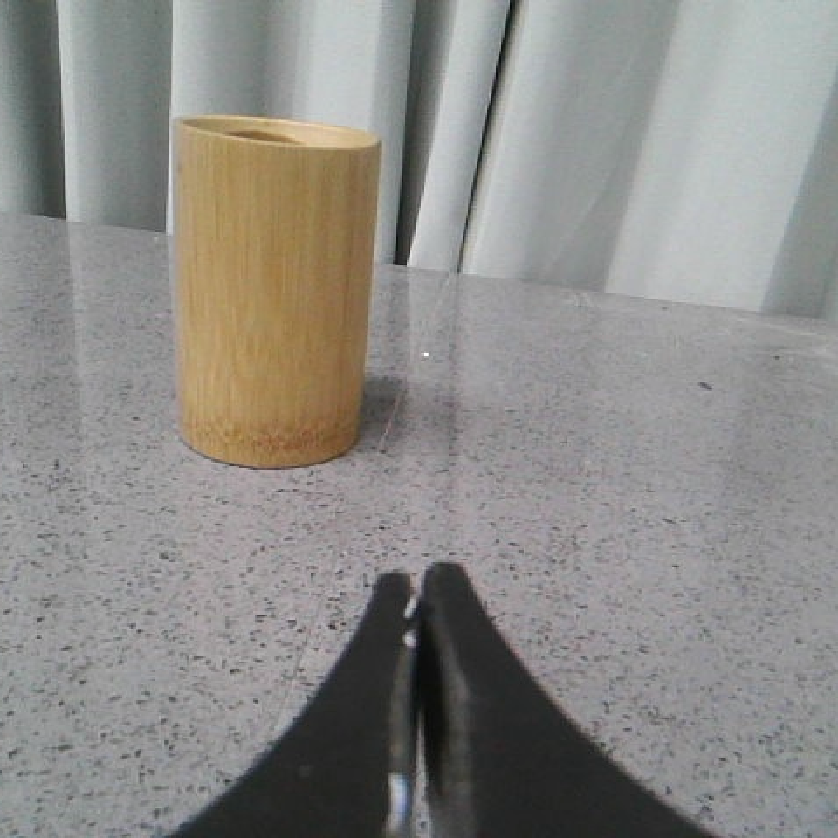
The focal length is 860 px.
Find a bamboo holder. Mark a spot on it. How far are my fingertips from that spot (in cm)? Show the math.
Where the fingertips would meet: pixel (437, 634), depth ≈ 11.7 cm
Bamboo holder: pixel (274, 192), depth ≈ 30.2 cm
Forward = object depth − fingertip depth = 30.2 − 11.7 = 18.5 cm
Right of the fingertips ≈ -5.2 cm
Down from the fingertips ≈ -10.4 cm
Straight-line distance = √(forward² + right² + down²) = √(18.5² + (-5.2)² + (-10.4)²) = 21.9 cm
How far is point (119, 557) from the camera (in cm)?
28.3
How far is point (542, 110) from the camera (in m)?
0.631
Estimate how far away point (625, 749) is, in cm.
22.9
